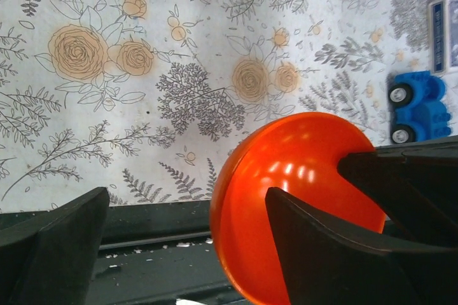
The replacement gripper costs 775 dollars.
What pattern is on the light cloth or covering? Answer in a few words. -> Flowers and leafy sprigs
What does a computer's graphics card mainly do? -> It produces the images that are shown on the screen.
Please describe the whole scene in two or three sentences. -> A gripper with dark jaws is at a shiny, rounded, hollow object in the lower part of the view. Behind it is a light surface with a printed design, and a small toy vehicle sits near the right edge. A dark strip runs along the bottom of the picture.
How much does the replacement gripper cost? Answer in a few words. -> 775 dollars
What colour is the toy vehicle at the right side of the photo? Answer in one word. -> Blue
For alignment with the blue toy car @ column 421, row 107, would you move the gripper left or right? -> right
